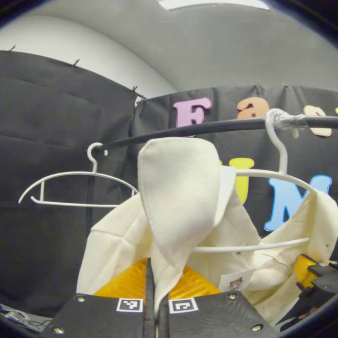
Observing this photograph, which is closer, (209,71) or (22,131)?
(22,131)

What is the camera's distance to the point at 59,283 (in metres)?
0.57

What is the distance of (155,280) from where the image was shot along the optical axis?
0.10 m

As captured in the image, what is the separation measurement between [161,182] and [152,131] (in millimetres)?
1127

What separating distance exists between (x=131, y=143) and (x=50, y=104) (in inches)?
34.36

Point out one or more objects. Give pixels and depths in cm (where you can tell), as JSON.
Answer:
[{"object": "cream garment", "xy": [181, 205], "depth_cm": 9.8}, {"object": "dark rail", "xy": [217, 125], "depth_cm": 23.1}, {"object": "white hanger", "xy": [278, 175]}]

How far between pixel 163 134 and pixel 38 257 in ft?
3.22

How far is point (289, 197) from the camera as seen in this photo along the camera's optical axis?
2.002 feet

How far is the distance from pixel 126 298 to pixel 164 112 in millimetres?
1247

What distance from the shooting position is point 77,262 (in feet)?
2.33

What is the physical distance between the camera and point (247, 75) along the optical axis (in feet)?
6.50

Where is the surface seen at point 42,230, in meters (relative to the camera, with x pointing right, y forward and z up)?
(-0.682, 0.622, -0.374)

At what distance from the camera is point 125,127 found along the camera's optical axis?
1.22 metres

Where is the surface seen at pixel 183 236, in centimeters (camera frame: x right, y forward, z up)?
(1.0, 9.4, -4.8)

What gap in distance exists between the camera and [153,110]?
1.23 m

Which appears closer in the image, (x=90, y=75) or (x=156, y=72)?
(x=90, y=75)

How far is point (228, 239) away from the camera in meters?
0.14

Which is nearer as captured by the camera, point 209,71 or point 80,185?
point 80,185
